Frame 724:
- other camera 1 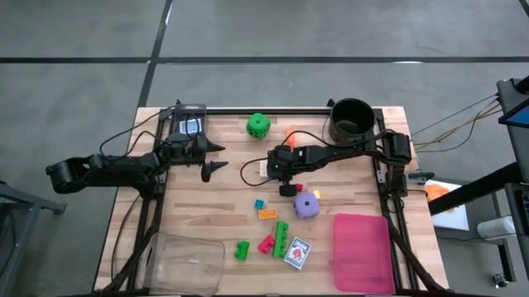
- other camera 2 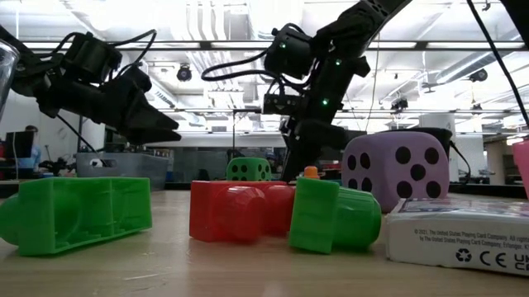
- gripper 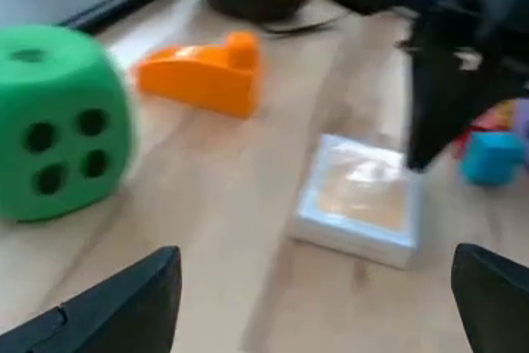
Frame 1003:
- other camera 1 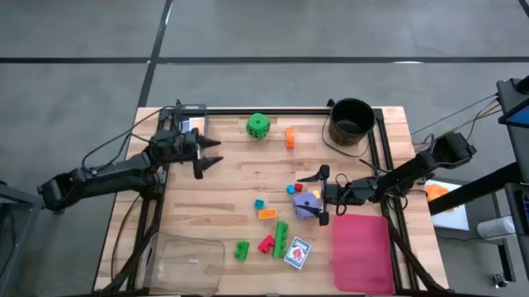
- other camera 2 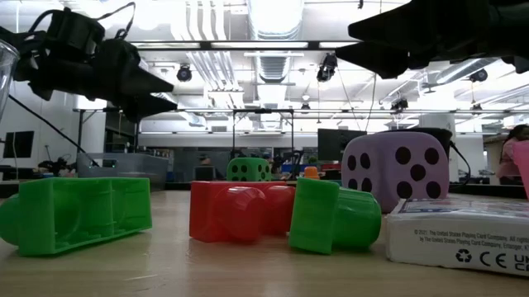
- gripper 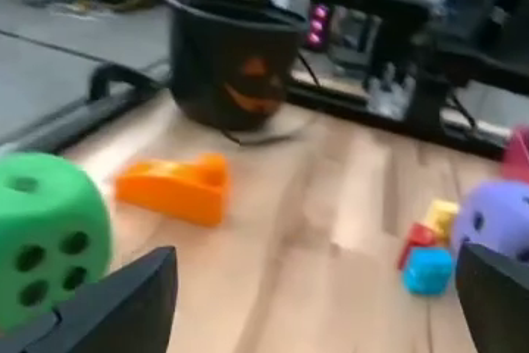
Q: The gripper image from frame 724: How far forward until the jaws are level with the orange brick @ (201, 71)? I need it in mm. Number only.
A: 257
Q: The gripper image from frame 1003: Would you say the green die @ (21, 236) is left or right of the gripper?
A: left
